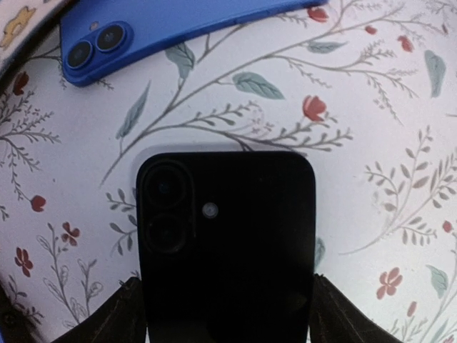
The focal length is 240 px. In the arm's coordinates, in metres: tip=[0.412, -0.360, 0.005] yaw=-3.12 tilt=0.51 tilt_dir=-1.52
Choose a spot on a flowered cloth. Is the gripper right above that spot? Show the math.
Flowered cloth: at (371, 108)
Going straight down, the gripper lands at: (227, 291)
Offset right in the picture ≈ 0.068 m
Offset up in the picture ≈ 0.080 m
Picture right, in the arm's axes = (cos(yaw), sin(yaw)) = (cos(-3.12), sin(-3.12)) = (-1.000, -0.022)
Picture up, in the arm's axes = (-sin(yaw), cos(yaw)) = (0.022, -1.000)
Move = offset right × picture right + offset up × picture up = 0.068 × (-1.000, -0.022) + 0.080 × (0.022, -1.000) = (-0.066, -0.081) m
New position = tip + move = (0.412, -0.360) + (-0.066, -0.081) = (0.346, -0.441) m
Distance to move = √((-0.066)² + (-0.081)²) = 0.104 m
Lined up (within 0.02 m)? 0.104 ≥ 0.02, so no
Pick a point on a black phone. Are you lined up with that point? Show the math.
Black phone: at (228, 236)
Going straight down, the gripper lands at: (227, 291)
Offset right in the picture ≈ 0.001 m
Offset up in the picture ≈ 0.025 m
Picture right, in the arm's axes = (cos(yaw), sin(yaw)) = (cos(-3.12), sin(-3.12)) = (-1.000, -0.022)
Picture up, in the arm's axes = (-sin(yaw), cos(yaw)) = (0.022, -1.000)
Move = offset right × picture right + offset up × picture up = 0.001 × (-1.000, -0.022) + 0.025 × (0.022, -1.000) = (0.000, -0.025) m
New position = tip + move = (0.412, -0.360) + (0.000, -0.025) = (0.412, -0.385) m
Distance to move = √(0.000² + (-0.025)²) = 0.025 m
Lined up (within 0.02 m)? 0.025 ≥ 0.02, so no
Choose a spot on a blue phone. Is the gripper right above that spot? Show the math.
Blue phone: at (164, 25)
Going straight down, the gripper lands at: (227, 291)
Offset right in the picture ≈ -0.028 m
Offset up in the picture ≈ 0.118 m
Picture right, in the arm's axes = (cos(yaw), sin(yaw)) = (cos(-3.12), sin(-3.12)) = (-1.000, -0.022)
Picture up, in the arm's axes = (-sin(yaw), cos(yaw)) = (0.022, -1.000)
Move = offset right × picture right + offset up × picture up = -0.028 × (-1.000, -0.022) + 0.118 × (0.022, -1.000) = (0.031, -0.117) m
New position = tip + move = (0.412, -0.360) + (0.031, -0.117) = (0.443, -0.477) m
Distance to move = √(0.031² + (-0.117)²) = 0.121 m
Lined up (within 0.02 m)? 0.121 ≥ 0.02, so no
